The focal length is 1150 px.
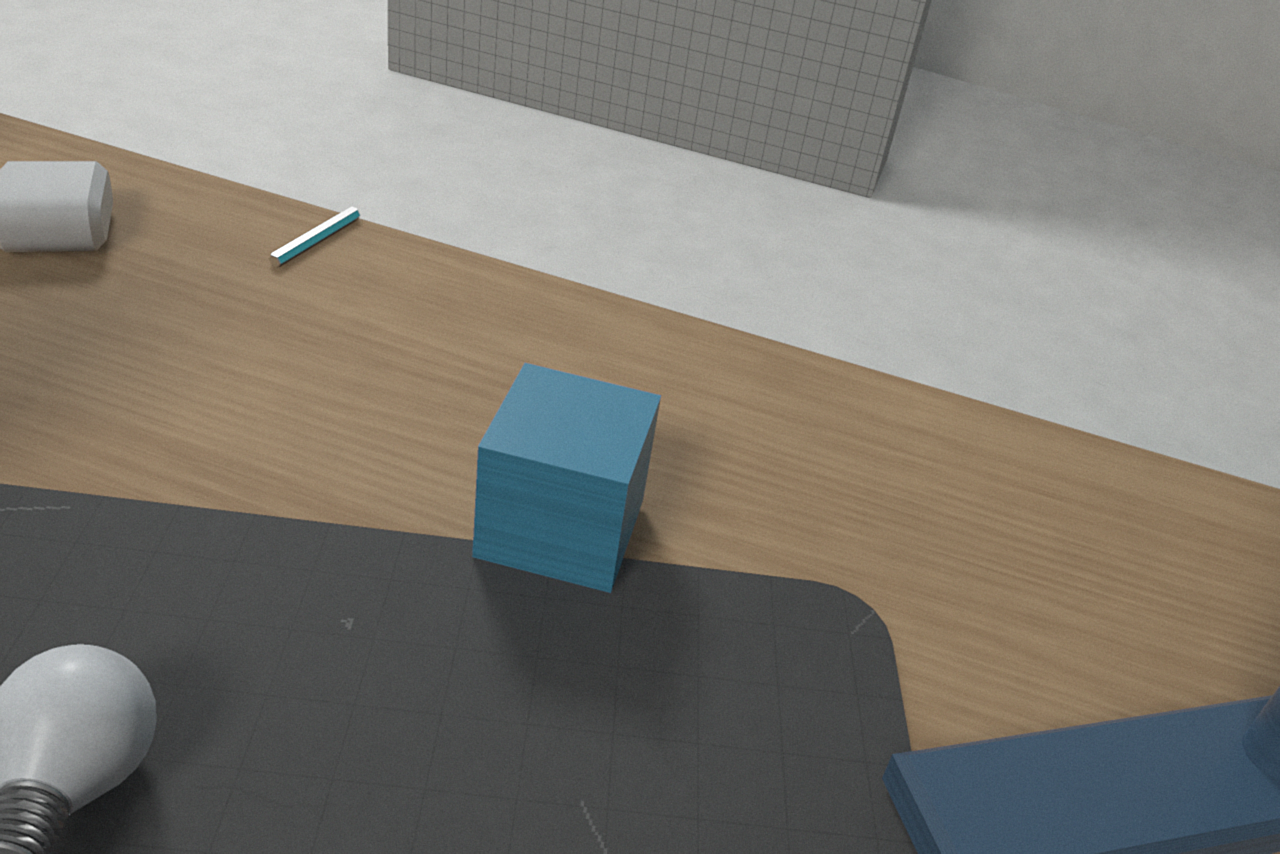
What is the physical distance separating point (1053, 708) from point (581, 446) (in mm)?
120

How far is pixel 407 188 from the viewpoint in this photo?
173.1 centimetres

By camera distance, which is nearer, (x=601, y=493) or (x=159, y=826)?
(x=159, y=826)

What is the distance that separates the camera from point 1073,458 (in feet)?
1.085

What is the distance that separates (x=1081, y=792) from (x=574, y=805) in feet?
0.320

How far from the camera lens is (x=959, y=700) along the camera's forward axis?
255 millimetres

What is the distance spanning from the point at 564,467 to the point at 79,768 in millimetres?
105

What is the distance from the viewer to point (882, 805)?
0.229 m

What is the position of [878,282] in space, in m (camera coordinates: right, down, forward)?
(0.349, -0.211, 1.689)

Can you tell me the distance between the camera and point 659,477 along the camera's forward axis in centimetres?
30.1

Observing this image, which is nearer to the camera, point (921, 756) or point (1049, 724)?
point (921, 756)

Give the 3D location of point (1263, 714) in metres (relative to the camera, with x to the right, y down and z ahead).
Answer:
(0.125, 0.058, 0.232)

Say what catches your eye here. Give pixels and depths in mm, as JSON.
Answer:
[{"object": "cube", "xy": [563, 476], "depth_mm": 247}]

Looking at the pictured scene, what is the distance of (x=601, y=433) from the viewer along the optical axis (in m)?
0.256

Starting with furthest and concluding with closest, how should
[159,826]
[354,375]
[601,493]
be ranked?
[354,375]
[601,493]
[159,826]

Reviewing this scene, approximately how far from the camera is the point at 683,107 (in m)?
1.919

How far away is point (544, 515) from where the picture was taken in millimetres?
255

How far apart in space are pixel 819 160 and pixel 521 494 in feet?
5.680
